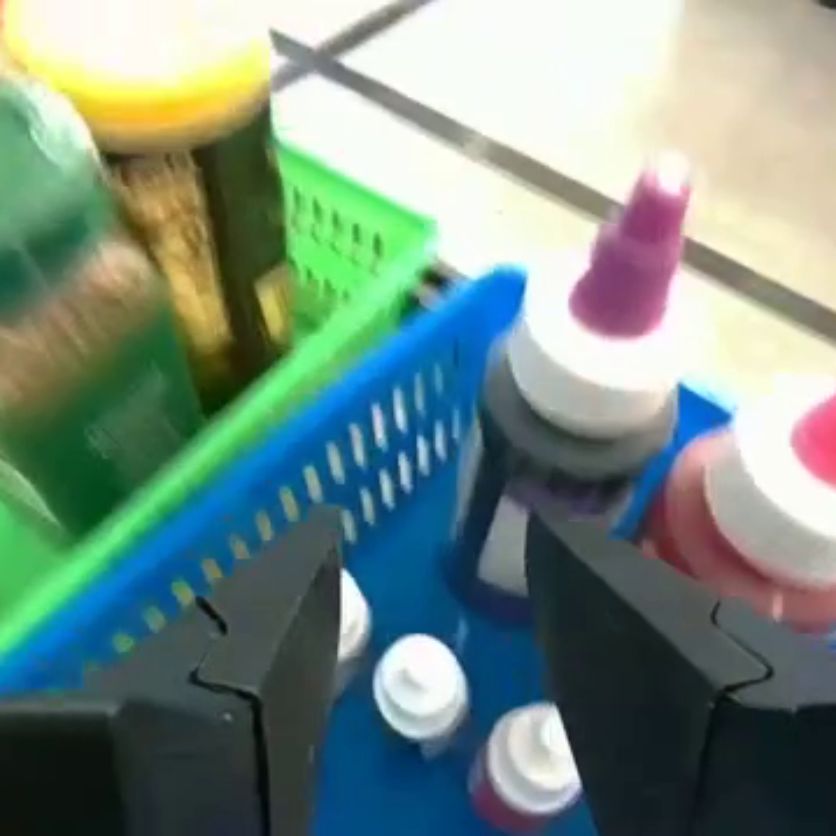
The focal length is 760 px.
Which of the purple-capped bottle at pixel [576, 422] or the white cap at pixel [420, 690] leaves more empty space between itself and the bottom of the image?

The purple-capped bottle

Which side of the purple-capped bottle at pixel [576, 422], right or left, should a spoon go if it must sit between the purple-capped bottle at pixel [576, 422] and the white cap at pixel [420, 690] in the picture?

Left

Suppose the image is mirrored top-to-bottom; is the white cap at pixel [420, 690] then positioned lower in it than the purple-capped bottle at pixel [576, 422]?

No

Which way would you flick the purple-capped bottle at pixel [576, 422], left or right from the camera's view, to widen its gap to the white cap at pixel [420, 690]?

Right

